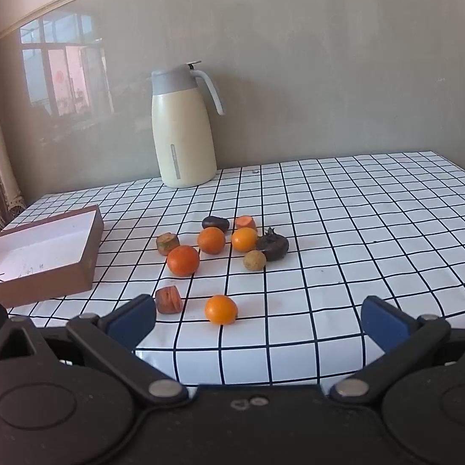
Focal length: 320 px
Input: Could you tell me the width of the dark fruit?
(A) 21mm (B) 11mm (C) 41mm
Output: (C) 41mm
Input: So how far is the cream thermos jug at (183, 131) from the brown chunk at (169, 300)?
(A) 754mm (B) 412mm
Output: (B) 412mm
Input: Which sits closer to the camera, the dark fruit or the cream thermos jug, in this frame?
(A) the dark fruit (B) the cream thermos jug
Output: (A) the dark fruit
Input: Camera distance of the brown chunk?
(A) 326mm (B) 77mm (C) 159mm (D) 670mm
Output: (A) 326mm
